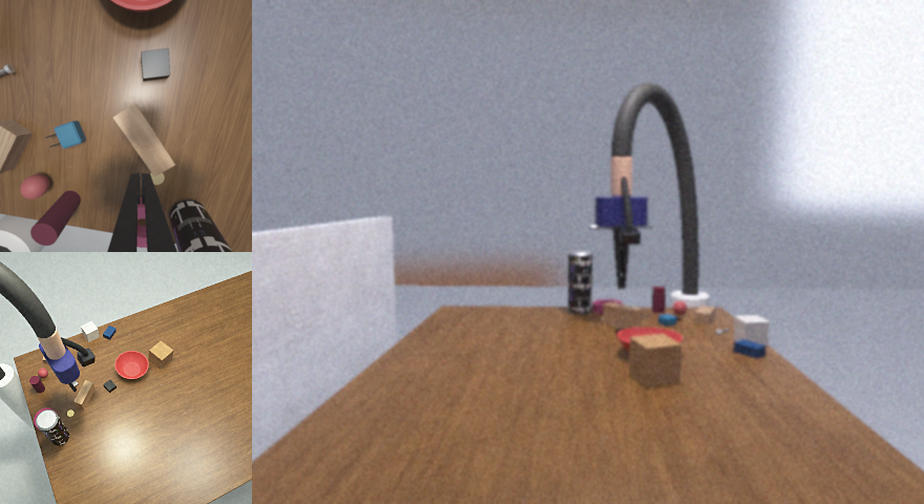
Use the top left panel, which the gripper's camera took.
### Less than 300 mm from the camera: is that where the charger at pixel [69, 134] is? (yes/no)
Yes

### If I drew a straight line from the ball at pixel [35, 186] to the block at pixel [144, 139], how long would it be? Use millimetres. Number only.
152

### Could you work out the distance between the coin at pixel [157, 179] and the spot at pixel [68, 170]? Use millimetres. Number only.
129

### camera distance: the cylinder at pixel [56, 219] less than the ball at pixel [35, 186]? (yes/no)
Yes

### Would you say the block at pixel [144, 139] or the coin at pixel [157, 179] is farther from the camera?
coin

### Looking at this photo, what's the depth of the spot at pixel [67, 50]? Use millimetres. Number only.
167

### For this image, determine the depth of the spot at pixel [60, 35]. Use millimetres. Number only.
166

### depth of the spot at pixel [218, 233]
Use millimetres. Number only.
121

